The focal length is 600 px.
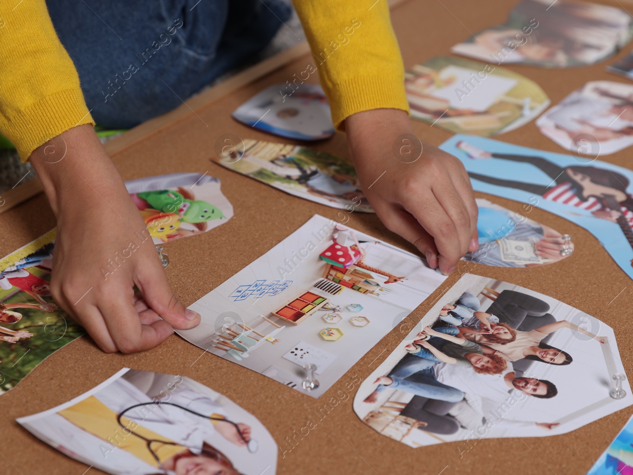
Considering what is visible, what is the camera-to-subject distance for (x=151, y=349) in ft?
1.77

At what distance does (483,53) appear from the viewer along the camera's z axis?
1038mm

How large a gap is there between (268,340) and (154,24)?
0.56m

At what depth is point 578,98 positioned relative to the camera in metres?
0.93

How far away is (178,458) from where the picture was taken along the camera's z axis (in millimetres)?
452

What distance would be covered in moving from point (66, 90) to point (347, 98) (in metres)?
0.30

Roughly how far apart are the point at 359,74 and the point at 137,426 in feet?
1.43

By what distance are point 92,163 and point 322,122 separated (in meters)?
0.39

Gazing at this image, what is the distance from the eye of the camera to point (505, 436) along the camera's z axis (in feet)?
1.55

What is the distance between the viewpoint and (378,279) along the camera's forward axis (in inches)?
24.1

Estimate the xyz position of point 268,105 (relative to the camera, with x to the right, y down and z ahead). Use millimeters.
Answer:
(-73, -200, 910)

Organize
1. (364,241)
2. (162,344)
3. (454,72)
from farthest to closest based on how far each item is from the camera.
1. (454,72)
2. (364,241)
3. (162,344)

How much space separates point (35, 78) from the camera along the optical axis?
555 millimetres

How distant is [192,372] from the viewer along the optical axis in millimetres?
522

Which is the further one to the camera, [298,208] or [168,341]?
[298,208]

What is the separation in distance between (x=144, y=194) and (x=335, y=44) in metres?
0.29

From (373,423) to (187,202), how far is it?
37cm

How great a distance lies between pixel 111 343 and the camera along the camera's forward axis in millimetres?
519

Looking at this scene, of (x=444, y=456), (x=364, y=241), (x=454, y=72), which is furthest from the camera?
(x=454, y=72)

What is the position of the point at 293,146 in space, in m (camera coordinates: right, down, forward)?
(-0.03, -0.13, 0.83)

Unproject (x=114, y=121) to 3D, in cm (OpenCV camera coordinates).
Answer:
(-30, -17, 90)

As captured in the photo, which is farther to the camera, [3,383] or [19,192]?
[19,192]

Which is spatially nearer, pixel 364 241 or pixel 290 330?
pixel 290 330
